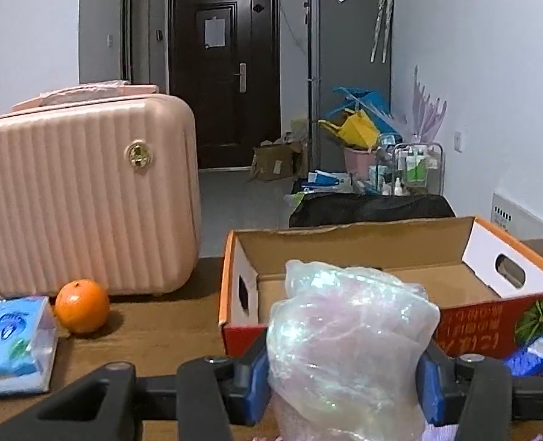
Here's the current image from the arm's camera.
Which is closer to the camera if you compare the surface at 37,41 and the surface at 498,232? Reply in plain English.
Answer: Between the surface at 37,41 and the surface at 498,232, the one that comes first in depth is the surface at 498,232.
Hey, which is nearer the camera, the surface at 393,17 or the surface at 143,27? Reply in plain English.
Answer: Looking at the surface at 393,17 and the surface at 143,27, what sits nearer the lens is the surface at 393,17.
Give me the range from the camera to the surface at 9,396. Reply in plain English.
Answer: The distance from the camera to the surface at 9,396 comes out to 1.2 ft.
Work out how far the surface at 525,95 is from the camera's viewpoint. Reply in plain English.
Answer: The z-distance from the camera to the surface at 525,95 is 4.1 ft.
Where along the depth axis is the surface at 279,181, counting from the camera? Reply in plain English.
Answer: The surface at 279,181 appears at a camera distance of 14.1 ft.
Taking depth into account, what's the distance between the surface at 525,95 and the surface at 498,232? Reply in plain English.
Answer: As the crow flies, the surface at 525,95 to the surface at 498,232 is 3.3 ft.
